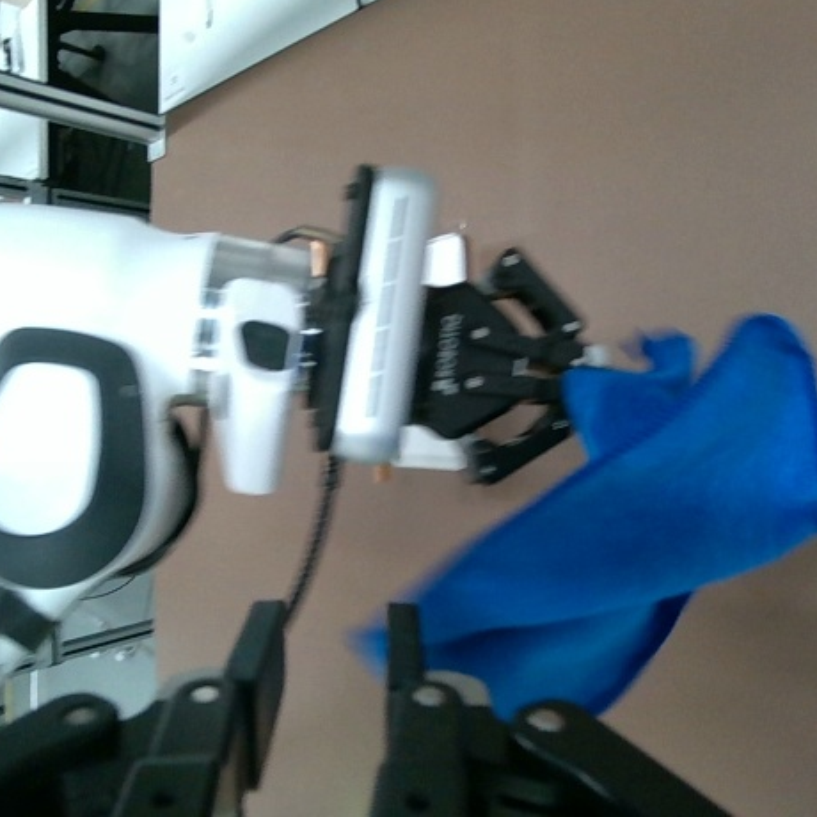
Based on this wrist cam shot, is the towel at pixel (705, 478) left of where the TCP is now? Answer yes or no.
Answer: no
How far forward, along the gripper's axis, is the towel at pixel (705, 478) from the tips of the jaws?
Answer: It's 83 mm.
